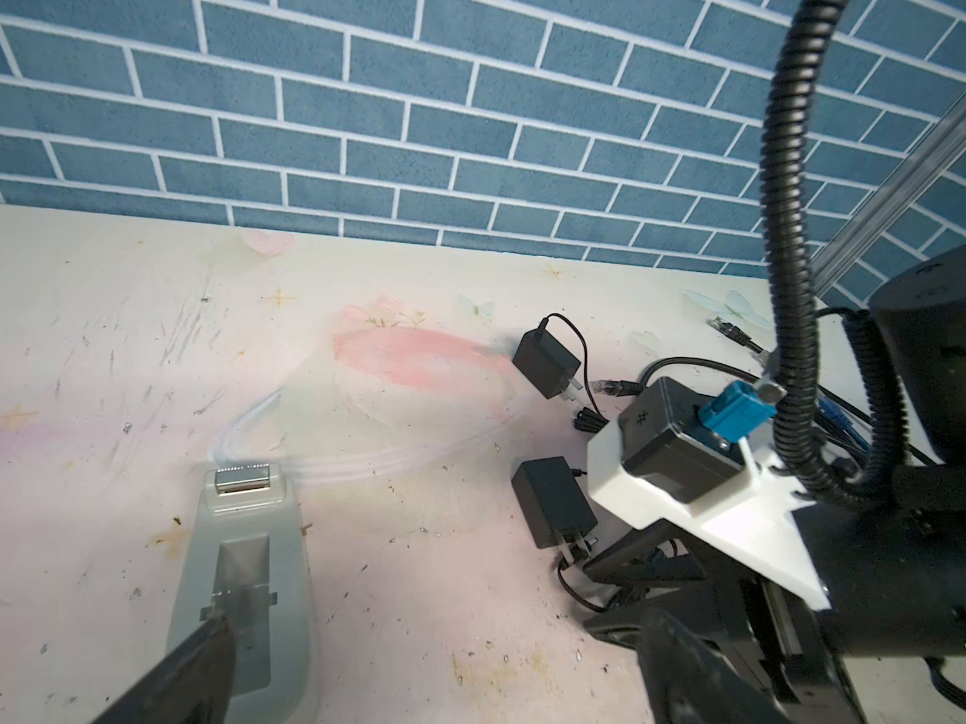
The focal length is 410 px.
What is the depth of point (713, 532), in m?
0.15
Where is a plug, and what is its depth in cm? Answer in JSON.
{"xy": [543, 361], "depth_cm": 35.3}
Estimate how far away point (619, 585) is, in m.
0.24
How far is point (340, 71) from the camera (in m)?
0.40
